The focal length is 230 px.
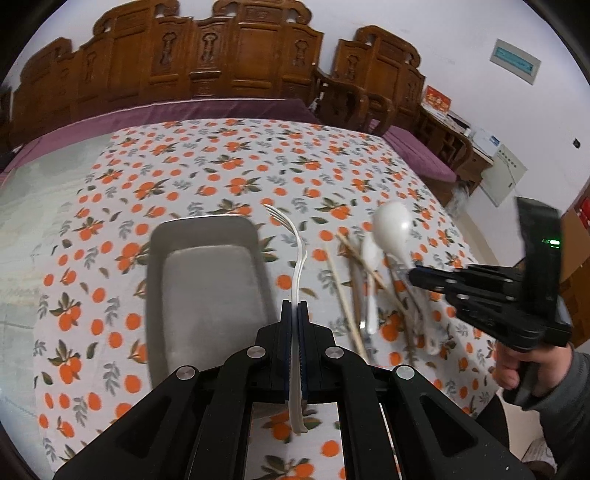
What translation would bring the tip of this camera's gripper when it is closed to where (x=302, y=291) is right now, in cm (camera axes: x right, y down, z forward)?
(1.0, 1.5, 14.7)

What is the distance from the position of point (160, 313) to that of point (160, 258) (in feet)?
0.212

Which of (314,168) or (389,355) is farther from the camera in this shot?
(314,168)

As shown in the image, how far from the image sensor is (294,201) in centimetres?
37.1

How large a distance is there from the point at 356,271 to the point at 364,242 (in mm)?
52

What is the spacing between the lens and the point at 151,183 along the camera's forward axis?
12.87 inches

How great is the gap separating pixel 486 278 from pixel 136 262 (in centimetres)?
40.4

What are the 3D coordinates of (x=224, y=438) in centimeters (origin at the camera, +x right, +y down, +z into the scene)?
(-1.8, 4.7, 4.1)

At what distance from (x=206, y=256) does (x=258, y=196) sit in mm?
142

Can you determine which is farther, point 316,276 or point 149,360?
point 316,276

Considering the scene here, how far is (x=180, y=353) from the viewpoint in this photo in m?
0.195

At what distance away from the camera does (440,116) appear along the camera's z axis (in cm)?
125.8

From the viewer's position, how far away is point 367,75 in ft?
3.380

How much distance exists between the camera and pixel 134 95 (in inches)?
29.27

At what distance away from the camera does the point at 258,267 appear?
272 millimetres

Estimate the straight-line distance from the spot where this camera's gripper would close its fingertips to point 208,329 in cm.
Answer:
13.6

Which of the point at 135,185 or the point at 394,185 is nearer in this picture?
the point at 135,185

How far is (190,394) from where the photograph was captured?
0.182ft

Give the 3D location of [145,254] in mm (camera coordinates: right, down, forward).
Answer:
(-195, 5, 252)

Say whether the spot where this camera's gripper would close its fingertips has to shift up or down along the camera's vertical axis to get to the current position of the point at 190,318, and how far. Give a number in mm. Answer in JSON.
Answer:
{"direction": "down", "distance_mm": 38}

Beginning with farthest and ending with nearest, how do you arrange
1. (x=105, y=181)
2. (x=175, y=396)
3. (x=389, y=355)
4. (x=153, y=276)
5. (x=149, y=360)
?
(x=105, y=181) > (x=389, y=355) > (x=153, y=276) > (x=149, y=360) > (x=175, y=396)

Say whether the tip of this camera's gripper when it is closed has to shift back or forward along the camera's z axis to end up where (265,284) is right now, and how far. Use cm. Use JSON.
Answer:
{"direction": "forward", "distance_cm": 13.0}

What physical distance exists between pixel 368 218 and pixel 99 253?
17.39 inches

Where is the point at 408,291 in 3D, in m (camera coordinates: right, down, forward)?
(0.175, 0.061, 0.313)

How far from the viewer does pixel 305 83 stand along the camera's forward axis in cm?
100.0

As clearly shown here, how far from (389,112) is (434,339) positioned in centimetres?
80.1

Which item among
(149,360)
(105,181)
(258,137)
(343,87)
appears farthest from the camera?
(343,87)
